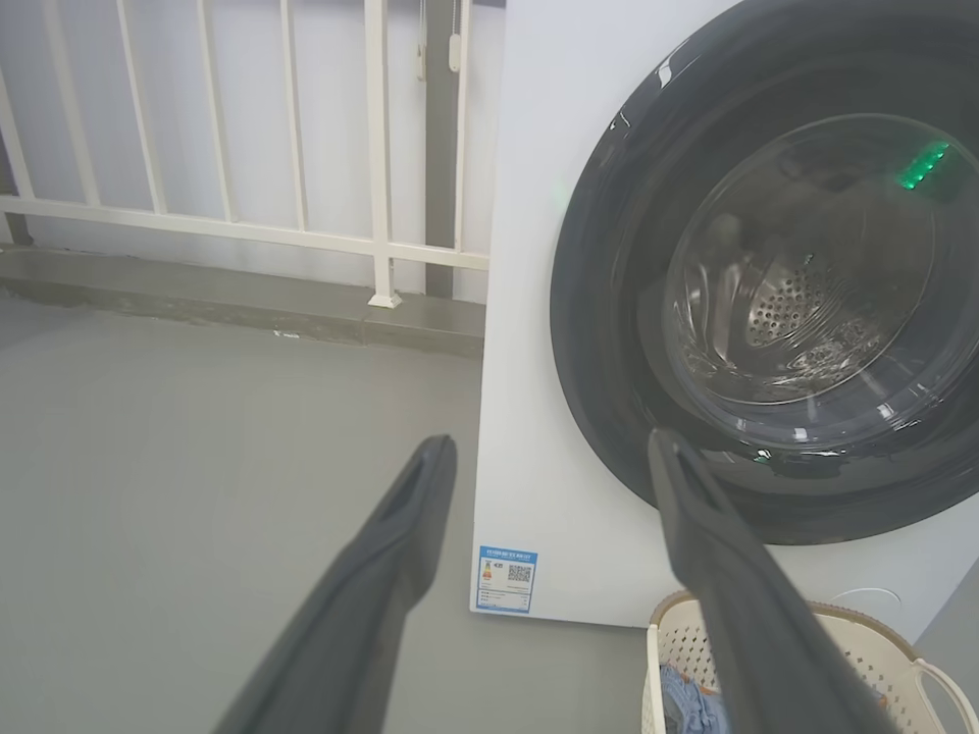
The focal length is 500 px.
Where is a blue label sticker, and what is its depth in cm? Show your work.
Location: (506, 567)
Edge pixels: (477, 577), (532, 584)
Size in the image = sqrt((532 - 477)**2 + (584 - 577)**2) = 55 px
True size ~ 6.5 cm
Distance = focal length * true size / size in the image = 500 * 6.5 / 55 = 59.1 cm
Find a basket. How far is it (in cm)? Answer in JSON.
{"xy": [890, 669], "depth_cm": 52.8}
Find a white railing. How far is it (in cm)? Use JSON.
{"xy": [16, 205], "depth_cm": 128.7}
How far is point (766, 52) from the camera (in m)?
0.332
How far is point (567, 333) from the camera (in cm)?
42.4
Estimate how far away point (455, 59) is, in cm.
110.6
